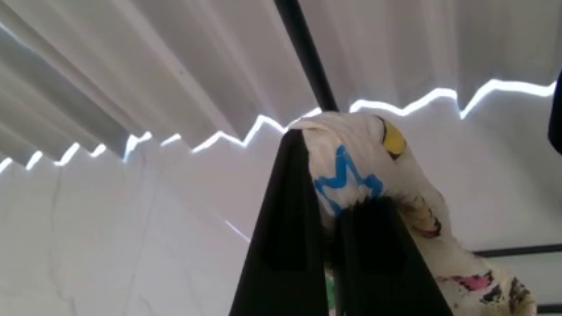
Estimate how far from the lens the spot at pixel 84,113 is. Give it in metres. Leave out the unit.
Answer: 1.55
What depth does the camera see the spot at pixel 9,142 at? Give it in metres. Leave out the unit.
Answer: 1.75
What's the distance between the spot at pixel 432,121 and the spot at pixel 84,113? Give it in metres. Leave out the unit.
Answer: 1.21
Tell me: the spot at pixel 512,90 or the spot at pixel 445,11, which is nearer the camera?
Answer: spot at pixel 445,11
Tell me how far into the scene the spot at pixel 74,75 sits, measured from the camera. Give it in metres. Leave out the unit.
Answer: 1.37
Where along the depth axis is the spot at pixel 432,121, counting from the camera? Give it in metres. Leave out the unit.
Answer: 1.31
How far away does the spot at pixel 248,33 sit from the point where this was shot? Give it in metres. Leave out the unit.
Answer: 1.16
